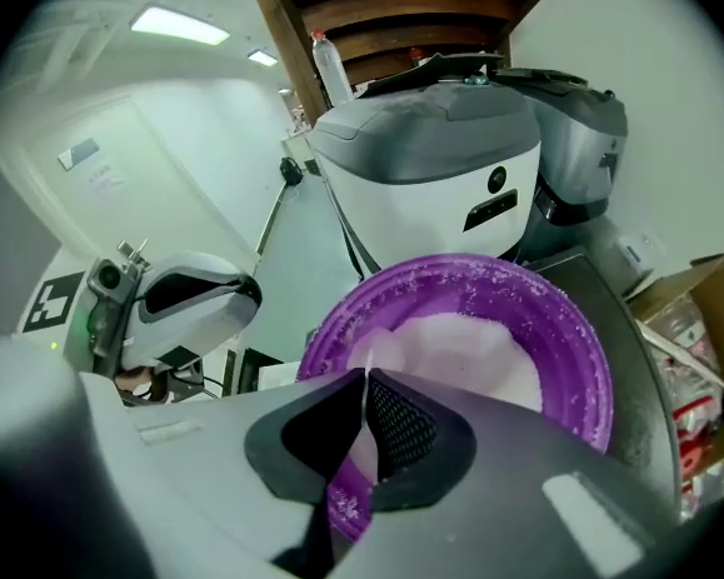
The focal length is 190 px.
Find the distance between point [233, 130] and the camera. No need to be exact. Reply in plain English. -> The camera is 2.0 metres from point [233, 130].
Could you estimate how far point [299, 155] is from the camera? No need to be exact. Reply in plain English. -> Approximately 3.5 metres.
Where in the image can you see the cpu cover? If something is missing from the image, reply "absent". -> absent
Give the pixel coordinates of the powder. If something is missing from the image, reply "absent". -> [462, 355]
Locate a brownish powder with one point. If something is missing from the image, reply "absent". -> absent
